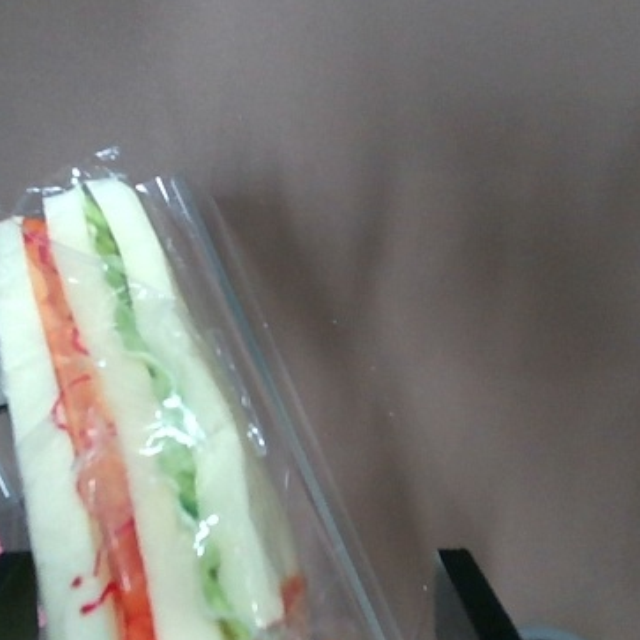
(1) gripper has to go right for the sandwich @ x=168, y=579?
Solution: nope
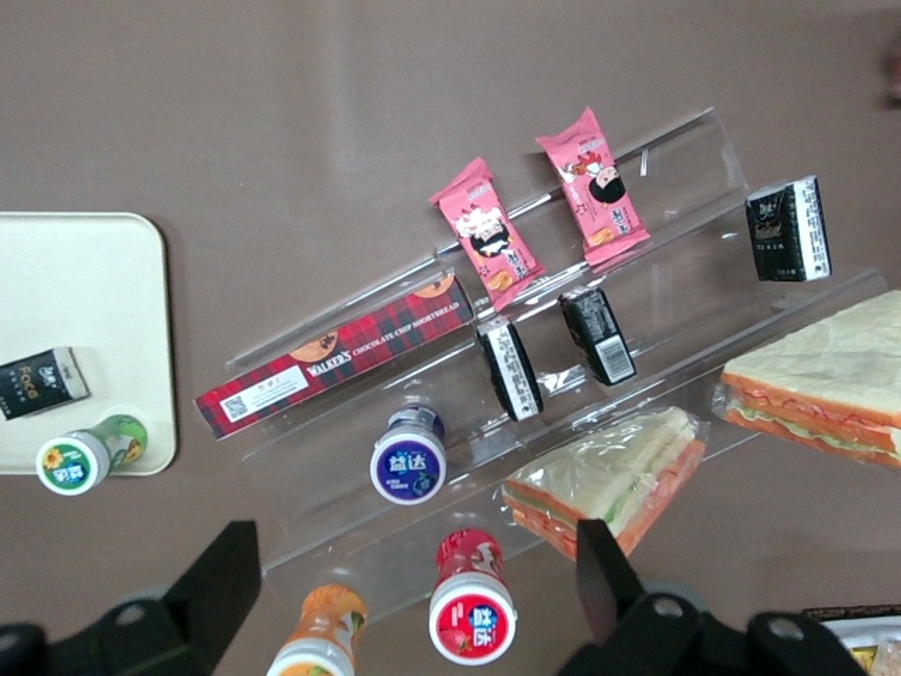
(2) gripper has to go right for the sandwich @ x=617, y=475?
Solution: yep
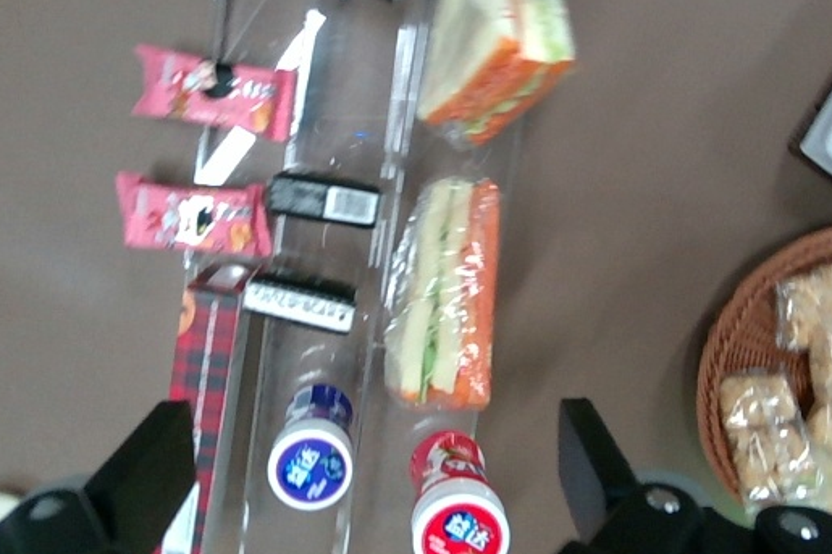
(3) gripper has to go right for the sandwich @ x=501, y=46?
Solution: yep
